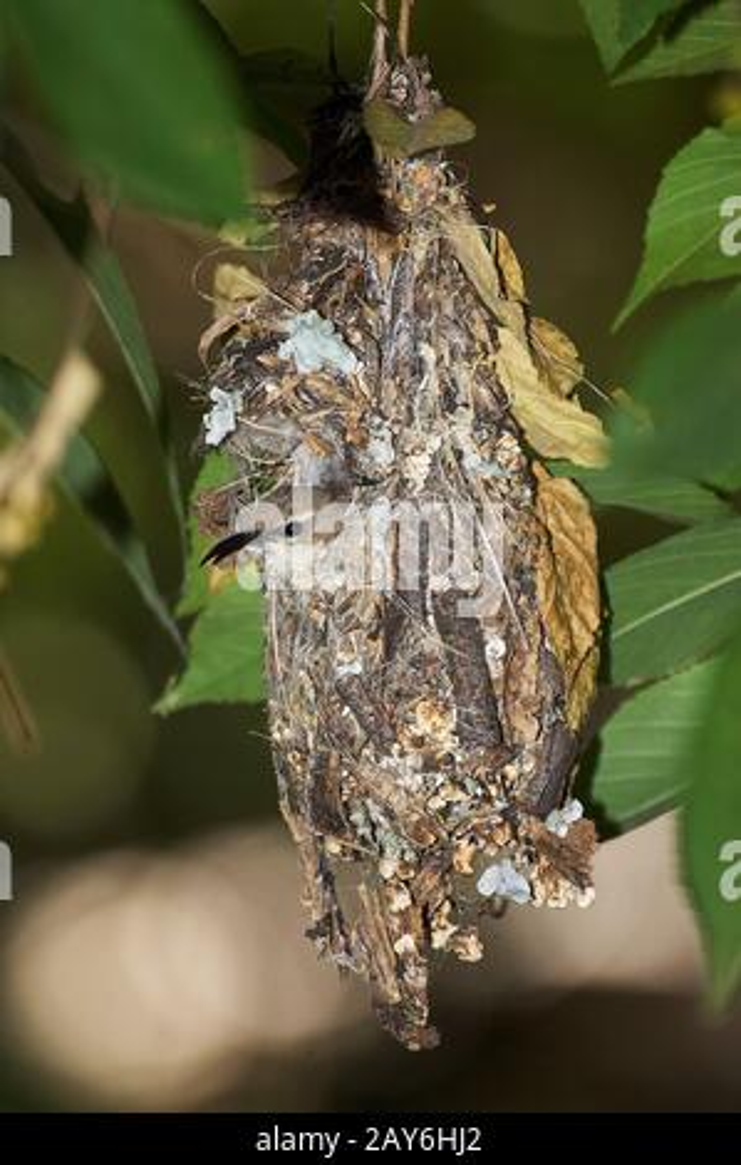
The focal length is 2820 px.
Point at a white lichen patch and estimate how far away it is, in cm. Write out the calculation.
Location: (318, 345)
Edge pixels: (288, 328), (358, 368)
Apparent size = √((358 - 288)² + (368 - 328)²) = 81 px
Physical size ≈ 1.7 cm
Distance from the camera = focal length · physical size / apparent size = 2820 · 1.7 / 81 = 59.2 cm
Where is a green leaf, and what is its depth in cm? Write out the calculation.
Location: (645, 494)
Edge pixels: (548, 467), (729, 511)
Apparent size = √((729 - 548)² + (511 - 467)²) = 186 px
Physical size ≈ 3.9 cm
Distance from the camera = focal length · physical size / apparent size = 2820 · 3.9 / 186 = 59.1 cm
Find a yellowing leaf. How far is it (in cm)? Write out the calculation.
Location: (571, 588)
Edge pixels: (558, 479), (581, 725)
Apparent size = √((581 - 558)² + (725 - 479)²) = 247 px
Physical size ≈ 5.2 cm
Distance from the camera = focal length · physical size / apparent size = 2820 · 5.2 / 247 = 59.4 cm
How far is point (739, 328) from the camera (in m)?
0.321
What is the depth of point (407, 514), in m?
0.593
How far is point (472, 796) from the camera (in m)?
0.588
